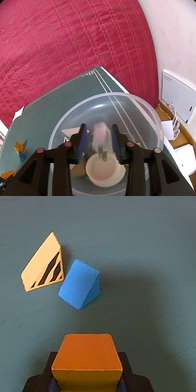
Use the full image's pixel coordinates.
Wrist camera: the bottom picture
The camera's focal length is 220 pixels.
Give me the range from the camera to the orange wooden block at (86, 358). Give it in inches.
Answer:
4.0 in
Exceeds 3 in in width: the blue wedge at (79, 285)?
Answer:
no
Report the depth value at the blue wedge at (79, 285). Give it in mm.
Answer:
189 mm
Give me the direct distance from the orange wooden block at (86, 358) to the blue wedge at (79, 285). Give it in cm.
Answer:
9.6 cm
